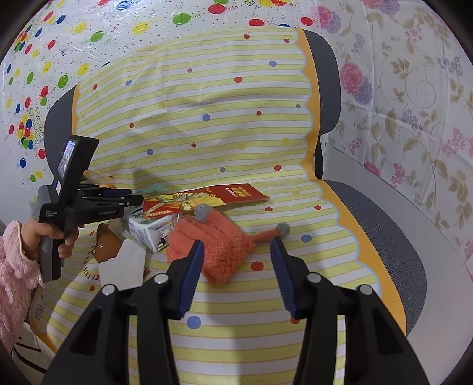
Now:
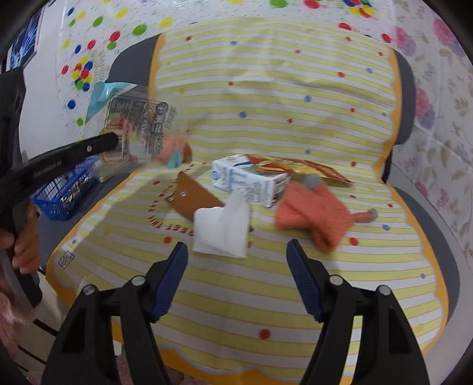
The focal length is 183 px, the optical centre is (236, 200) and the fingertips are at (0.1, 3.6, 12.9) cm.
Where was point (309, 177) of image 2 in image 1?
[196, 210]
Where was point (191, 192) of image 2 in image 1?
[106, 243]
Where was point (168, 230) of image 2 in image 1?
[93, 279]
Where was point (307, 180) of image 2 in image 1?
[196, 213]
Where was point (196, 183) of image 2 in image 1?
[112, 232]
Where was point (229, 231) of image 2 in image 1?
[126, 277]
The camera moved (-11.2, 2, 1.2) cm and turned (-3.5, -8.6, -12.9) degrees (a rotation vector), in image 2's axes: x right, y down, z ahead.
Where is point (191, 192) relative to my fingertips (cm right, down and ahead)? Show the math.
In image 1: (106, 243)
Lens distortion: too large to triangulate
Estimated depth ≈ 24.1 cm
Right of the camera = (x − centre x) × depth ÷ focal length = (191 − 236) × 24.1 ÷ 183 = -5.9 cm
Down from the camera = (y − centre y) × depth ÷ focal length = (192 − 200) × 24.1 ÷ 183 = -1.1 cm
Offset = (right, down, depth) − fingertips = (-5.9, -1.1, 24.1) − (0.1, 3.6, 12.9) = (-6.0, -4.7, 11.2) cm
Is that point where the fingertips would close? no
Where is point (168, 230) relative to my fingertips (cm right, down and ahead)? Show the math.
In image 1: (93, 279)
Lens distortion: too large to triangulate
Estimated depth ≈ 20.4 cm
Right of the camera ≈ -8.1 cm
Down from the camera ≈ 3.6 cm
Offset = (right, down, depth) − fingertips = (-8.1, 3.6, 20.4) − (0.1, 3.6, 12.9) = (-8.2, 0.0, 7.5) cm
Is that point where the fingertips would close? no
